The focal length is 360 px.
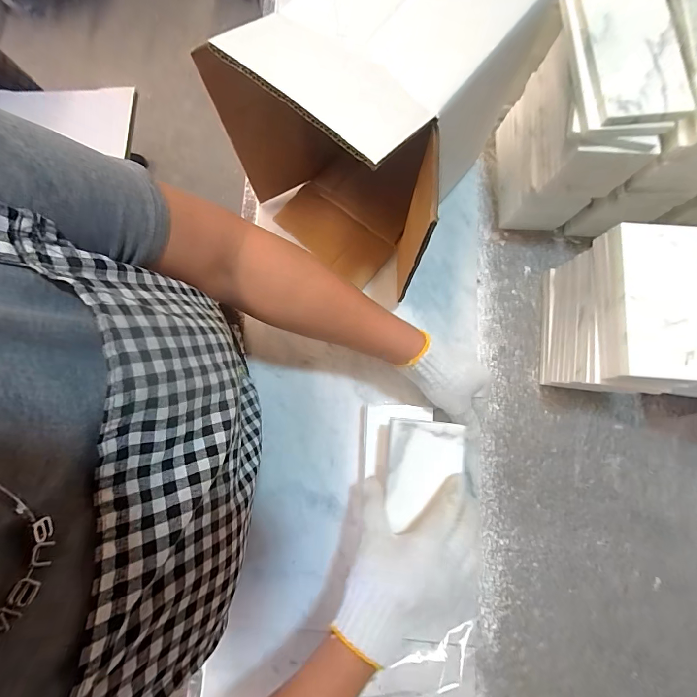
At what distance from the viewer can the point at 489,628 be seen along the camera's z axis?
17.29 inches

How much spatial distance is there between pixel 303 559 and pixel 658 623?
0.415m

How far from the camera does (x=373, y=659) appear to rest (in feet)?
0.977

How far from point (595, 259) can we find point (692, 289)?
0.084 meters

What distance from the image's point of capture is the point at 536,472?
468 mm

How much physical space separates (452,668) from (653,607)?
246 mm

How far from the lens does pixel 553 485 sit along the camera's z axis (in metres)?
0.466

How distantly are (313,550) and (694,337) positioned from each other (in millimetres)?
451

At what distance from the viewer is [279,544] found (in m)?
0.442

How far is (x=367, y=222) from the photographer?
1.629 feet

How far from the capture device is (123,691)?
163 millimetres

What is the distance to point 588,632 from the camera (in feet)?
1.463

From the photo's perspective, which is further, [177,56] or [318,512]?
[177,56]

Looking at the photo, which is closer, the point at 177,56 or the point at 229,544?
the point at 229,544

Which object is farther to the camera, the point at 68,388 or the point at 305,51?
the point at 305,51

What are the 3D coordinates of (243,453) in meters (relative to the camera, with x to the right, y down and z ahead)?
(-0.082, 0.081, 0.280)

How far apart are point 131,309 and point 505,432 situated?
0.444 m

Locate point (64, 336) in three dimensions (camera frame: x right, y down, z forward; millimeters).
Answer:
(-123, -5, 151)

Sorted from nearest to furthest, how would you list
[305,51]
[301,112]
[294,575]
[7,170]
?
[7,170]
[301,112]
[305,51]
[294,575]

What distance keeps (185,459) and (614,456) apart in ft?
1.644

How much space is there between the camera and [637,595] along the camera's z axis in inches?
17.73

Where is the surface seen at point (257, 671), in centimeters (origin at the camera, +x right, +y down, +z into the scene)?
(-10.4, 36.6, 41.8)

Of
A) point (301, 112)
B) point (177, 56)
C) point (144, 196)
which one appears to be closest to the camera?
point (144, 196)
